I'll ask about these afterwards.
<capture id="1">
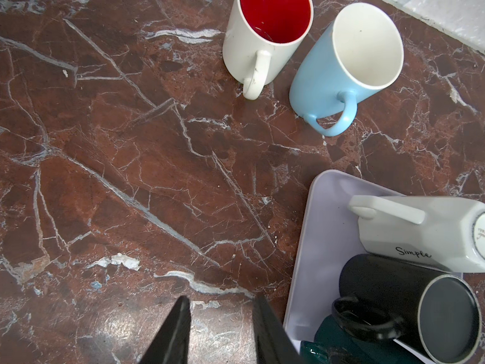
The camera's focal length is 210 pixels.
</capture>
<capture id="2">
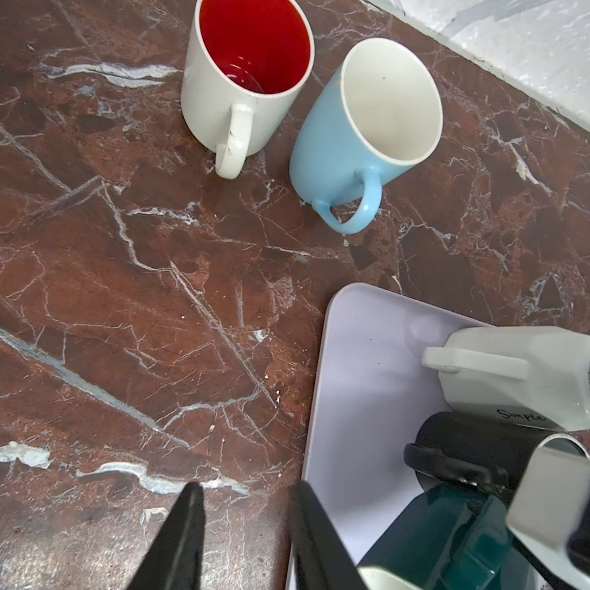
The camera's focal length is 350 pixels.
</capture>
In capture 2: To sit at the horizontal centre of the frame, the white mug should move left.
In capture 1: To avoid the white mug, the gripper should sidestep left.
